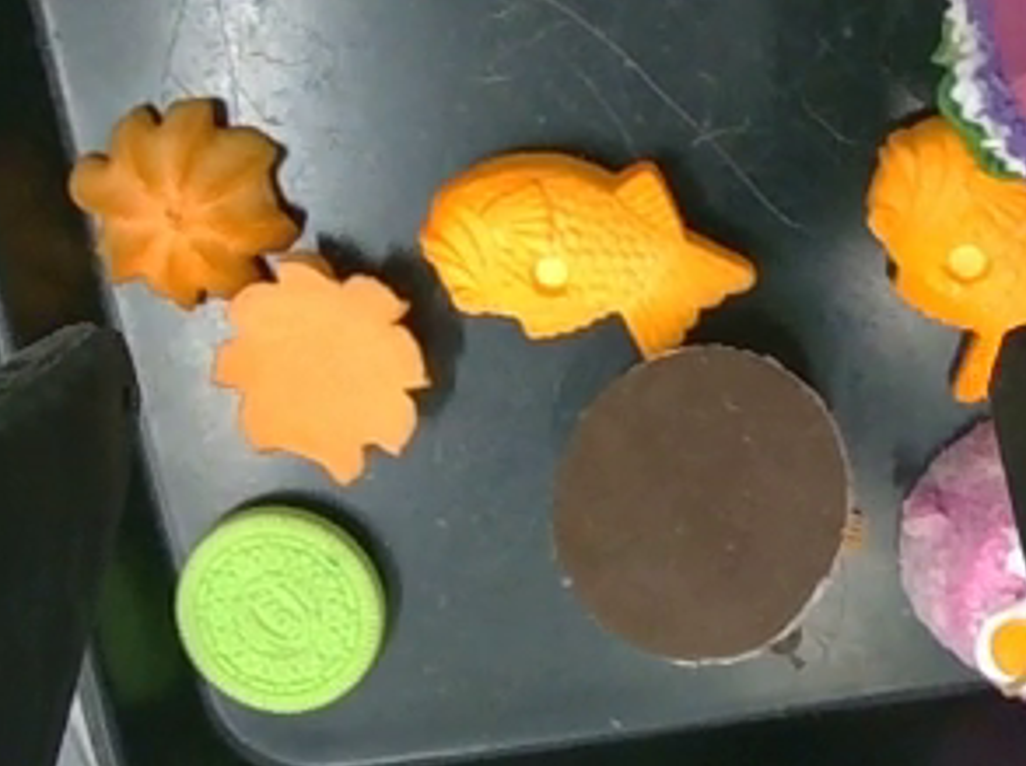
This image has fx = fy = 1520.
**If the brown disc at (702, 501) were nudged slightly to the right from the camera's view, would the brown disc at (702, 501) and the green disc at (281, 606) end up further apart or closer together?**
further apart

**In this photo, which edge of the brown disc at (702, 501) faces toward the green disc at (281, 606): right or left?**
left

